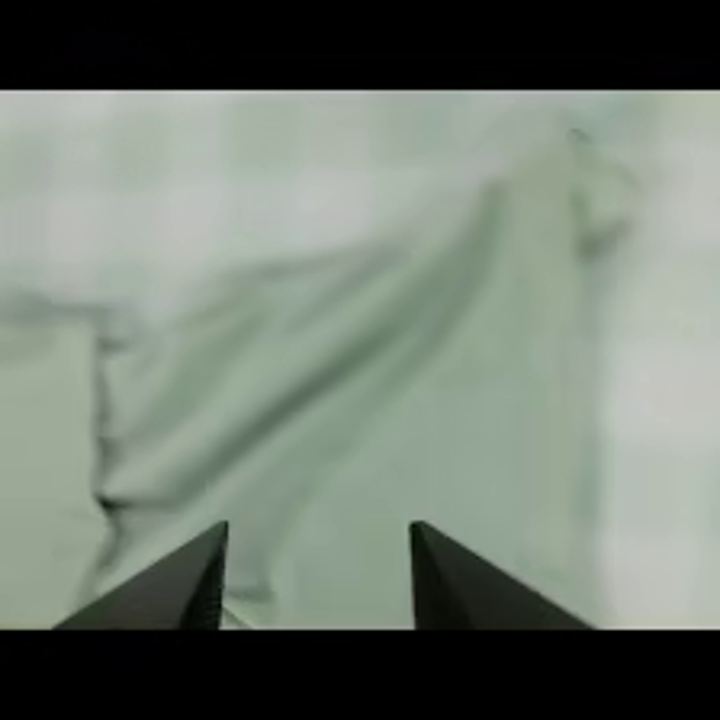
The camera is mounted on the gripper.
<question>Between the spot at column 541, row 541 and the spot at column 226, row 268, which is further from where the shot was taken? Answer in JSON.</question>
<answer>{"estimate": "spot at column 226, row 268"}</answer>
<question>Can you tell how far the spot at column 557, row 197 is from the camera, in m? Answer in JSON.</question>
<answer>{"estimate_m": 0.31}</answer>
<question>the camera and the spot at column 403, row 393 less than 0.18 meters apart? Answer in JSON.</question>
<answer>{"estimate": false}</answer>
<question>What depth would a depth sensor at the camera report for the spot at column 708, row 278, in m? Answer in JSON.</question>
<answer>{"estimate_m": 0.29}</answer>
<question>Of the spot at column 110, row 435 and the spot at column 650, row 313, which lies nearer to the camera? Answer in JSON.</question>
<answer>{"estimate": "spot at column 650, row 313"}</answer>
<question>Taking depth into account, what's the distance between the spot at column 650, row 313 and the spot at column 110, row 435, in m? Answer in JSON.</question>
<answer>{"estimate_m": 0.28}</answer>
